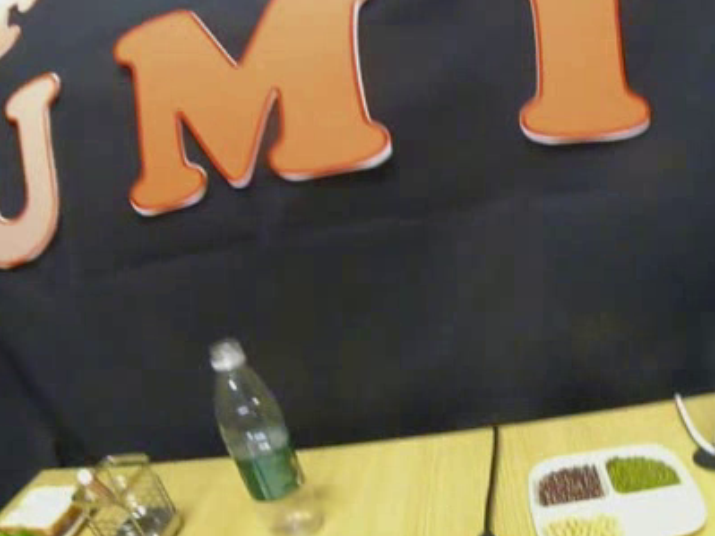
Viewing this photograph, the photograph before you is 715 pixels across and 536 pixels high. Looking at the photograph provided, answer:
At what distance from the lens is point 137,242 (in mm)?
802

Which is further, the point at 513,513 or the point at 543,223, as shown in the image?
the point at 543,223

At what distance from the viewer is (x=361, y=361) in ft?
2.559

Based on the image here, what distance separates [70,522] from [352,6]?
0.814 m

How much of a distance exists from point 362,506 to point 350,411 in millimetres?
231

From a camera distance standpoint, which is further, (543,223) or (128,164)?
(128,164)

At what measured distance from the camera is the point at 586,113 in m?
0.663

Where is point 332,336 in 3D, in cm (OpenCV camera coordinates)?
(-3.5, 10.3, 78.0)

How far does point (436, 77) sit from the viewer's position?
686 millimetres

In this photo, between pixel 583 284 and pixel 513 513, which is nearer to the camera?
pixel 513 513

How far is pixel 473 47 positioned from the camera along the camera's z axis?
0.671 m

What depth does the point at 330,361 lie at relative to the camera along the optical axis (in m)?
0.788

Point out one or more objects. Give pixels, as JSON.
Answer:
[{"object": "water bottle", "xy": [257, 427]}]

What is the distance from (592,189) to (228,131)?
481 mm

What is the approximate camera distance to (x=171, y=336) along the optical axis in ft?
2.710

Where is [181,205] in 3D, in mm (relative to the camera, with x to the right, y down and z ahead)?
(-249, -105, 775)

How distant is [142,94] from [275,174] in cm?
25.7

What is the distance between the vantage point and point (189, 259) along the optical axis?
793 mm
